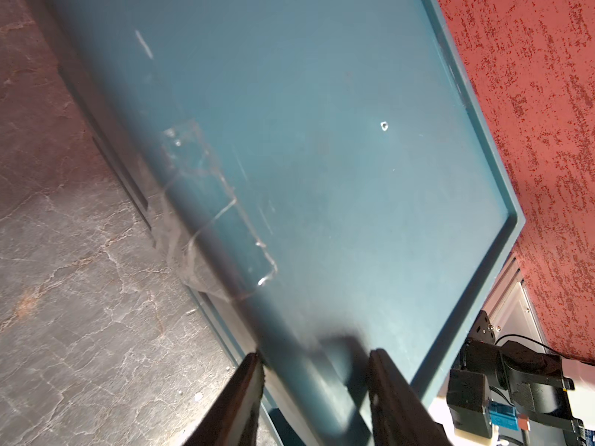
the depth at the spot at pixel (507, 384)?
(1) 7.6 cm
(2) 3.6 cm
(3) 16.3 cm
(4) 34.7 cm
(4)
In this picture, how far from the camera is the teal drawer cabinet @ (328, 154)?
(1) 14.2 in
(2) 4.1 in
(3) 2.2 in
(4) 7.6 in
(2)
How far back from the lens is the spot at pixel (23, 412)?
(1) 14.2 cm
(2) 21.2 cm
(2)
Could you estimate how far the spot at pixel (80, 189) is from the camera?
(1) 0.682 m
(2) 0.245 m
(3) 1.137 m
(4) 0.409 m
(2)
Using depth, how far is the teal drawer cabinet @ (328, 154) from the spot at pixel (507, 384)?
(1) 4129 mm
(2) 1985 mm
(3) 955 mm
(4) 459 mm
(4)
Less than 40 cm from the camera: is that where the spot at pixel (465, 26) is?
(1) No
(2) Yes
(1)
